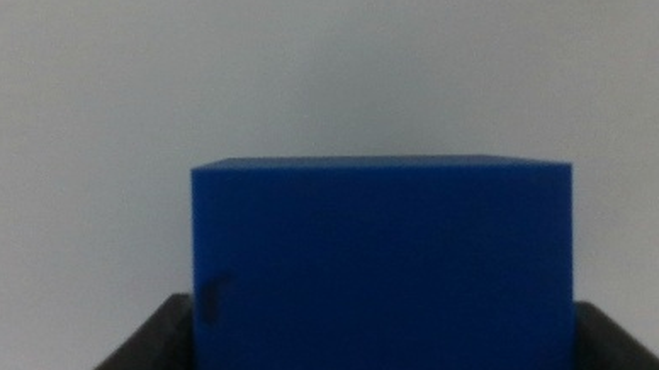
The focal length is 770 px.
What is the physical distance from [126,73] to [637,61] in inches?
4.53

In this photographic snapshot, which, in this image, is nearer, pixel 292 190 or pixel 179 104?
pixel 292 190

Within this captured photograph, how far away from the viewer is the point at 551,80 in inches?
6.74

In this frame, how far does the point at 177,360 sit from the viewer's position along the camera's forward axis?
4.00 inches

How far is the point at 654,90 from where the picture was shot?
17.2cm

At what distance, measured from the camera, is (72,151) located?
176 mm

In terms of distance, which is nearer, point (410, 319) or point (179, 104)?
point (410, 319)

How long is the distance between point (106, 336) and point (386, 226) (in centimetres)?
10.2

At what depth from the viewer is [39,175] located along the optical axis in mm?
176

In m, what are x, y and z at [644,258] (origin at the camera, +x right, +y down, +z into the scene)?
(0.072, 0.017, 0.177)

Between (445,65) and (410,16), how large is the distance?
0.01 meters

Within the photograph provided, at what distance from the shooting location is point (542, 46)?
170 millimetres

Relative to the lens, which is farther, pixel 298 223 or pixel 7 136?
pixel 7 136

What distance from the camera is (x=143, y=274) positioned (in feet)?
0.58

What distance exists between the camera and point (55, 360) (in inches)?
7.08

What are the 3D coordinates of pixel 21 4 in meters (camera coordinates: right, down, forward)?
(-0.070, -0.041, 0.173)

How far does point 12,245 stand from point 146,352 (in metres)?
0.10

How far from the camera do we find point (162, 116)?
6.89 inches

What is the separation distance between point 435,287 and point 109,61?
0.10 meters

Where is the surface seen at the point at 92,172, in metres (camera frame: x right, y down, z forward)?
(-0.054, -0.003, 0.176)
